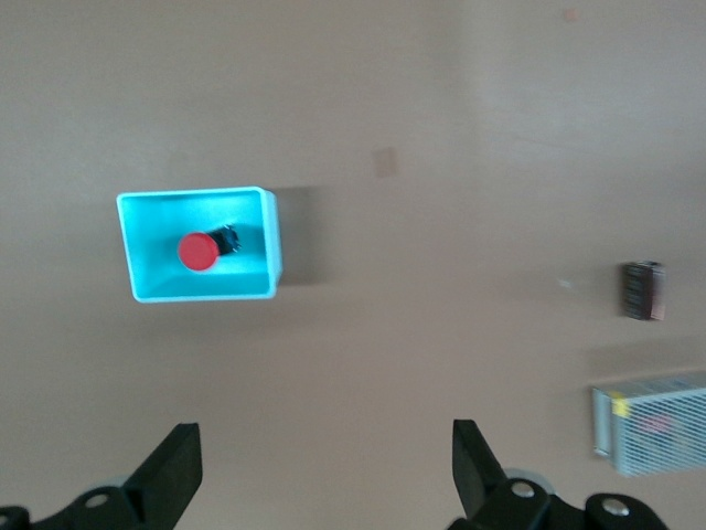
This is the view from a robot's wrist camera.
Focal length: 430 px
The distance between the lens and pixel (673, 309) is 19.1 in.
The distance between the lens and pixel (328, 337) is 19.9 in.
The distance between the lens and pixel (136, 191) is 18.6 in.
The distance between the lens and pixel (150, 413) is 21.2 in.
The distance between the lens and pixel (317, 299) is 19.5 in.
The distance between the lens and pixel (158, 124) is 17.9 in.
